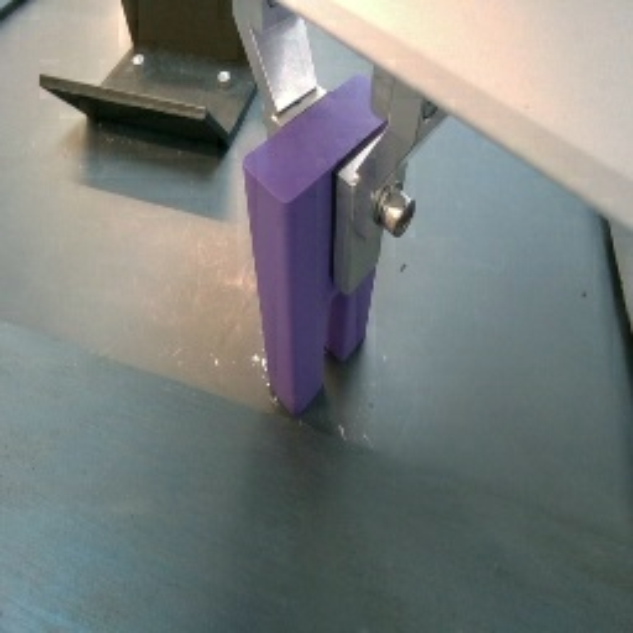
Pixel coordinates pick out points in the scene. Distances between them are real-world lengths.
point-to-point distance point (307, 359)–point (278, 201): 2.8 inches
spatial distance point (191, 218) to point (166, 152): 2.3 inches
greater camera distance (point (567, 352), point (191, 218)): Point (191, 218)
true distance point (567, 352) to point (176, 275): 8.5 inches
